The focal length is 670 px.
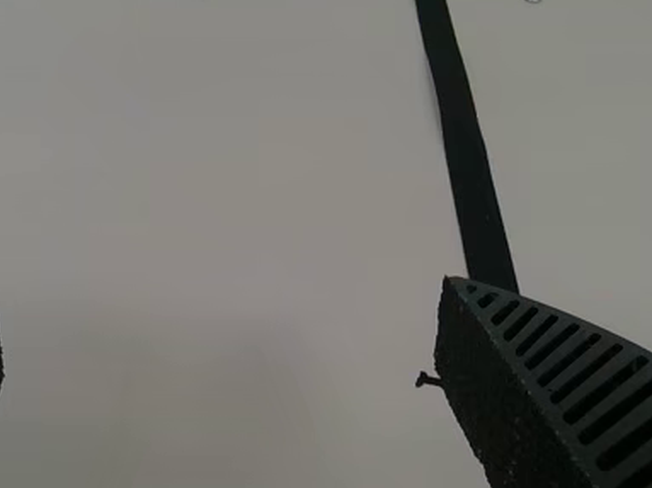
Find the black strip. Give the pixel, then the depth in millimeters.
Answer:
[463,138], 430 millimeters

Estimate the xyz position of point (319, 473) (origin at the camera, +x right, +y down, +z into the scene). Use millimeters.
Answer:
(-3, 97, 276)

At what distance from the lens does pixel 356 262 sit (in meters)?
0.36

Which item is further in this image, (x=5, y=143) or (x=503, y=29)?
(x=503, y=29)

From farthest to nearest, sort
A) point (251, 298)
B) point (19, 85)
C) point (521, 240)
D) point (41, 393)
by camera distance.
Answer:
point (19, 85), point (521, 240), point (251, 298), point (41, 393)

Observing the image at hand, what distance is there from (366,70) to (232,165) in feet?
0.43

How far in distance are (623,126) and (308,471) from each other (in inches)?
12.21

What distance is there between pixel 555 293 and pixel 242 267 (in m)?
0.16

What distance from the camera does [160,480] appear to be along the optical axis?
267 mm

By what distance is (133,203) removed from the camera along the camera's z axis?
0.38 meters

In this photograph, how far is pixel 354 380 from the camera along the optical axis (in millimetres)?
307

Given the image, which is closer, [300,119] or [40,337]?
[40,337]

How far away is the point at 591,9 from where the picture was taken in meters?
0.54

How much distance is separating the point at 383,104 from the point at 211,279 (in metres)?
0.18

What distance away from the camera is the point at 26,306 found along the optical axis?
0.32 metres

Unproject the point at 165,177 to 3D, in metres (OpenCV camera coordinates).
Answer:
(-0.094, -0.039, 0.391)

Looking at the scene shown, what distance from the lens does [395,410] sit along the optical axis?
299 mm

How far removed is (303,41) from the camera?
495 millimetres
